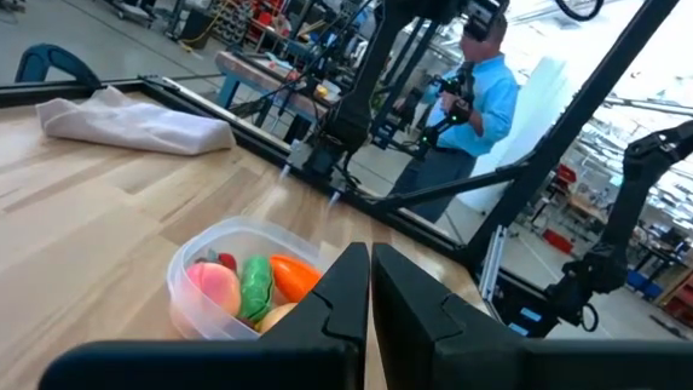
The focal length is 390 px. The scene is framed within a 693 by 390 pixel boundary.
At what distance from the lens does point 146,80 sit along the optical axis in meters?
0.73

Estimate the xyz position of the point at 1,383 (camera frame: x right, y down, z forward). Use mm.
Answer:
(-189, 103, 210)

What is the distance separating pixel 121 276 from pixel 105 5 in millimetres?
5374

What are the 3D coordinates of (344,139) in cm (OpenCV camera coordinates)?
(-0.5, -10.2, 72.9)

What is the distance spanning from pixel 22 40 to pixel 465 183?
10.609ft

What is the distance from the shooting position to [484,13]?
0.48 meters

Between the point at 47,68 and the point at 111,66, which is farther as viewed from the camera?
the point at 111,66

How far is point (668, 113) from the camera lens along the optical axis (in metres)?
4.07

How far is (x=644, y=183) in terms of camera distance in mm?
770

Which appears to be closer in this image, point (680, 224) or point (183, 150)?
point (183, 150)

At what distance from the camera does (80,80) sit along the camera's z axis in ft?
1.81

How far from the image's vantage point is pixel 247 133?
0.78 m

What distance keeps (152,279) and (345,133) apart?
0.47 m

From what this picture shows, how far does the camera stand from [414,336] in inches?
2.71

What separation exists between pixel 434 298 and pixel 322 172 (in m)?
0.69

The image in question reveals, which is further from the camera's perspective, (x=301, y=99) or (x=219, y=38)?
(x=219, y=38)

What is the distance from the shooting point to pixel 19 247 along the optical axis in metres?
0.29

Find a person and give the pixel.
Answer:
(481,82)
